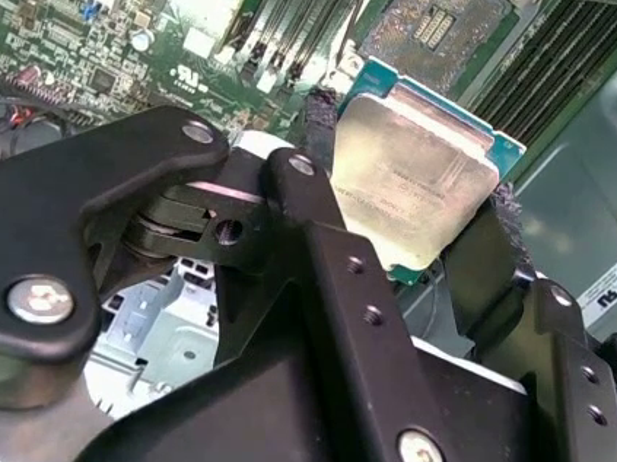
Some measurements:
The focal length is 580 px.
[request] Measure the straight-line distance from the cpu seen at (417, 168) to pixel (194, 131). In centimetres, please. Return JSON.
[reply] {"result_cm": 5.9}
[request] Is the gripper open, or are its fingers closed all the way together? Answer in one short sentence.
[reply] The gripper is partly open, with its fingers apart.
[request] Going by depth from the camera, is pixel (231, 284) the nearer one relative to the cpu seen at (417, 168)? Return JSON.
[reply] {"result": true}
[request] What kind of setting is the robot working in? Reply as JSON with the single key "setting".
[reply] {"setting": "inside an open computer or server case with a green circuit board"}
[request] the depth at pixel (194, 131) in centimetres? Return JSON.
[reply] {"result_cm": 10.5}
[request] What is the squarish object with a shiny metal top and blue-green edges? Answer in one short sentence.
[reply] It is a computer processor (CPU).
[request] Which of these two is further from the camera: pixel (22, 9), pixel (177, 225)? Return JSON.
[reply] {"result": "pixel (22, 9)"}
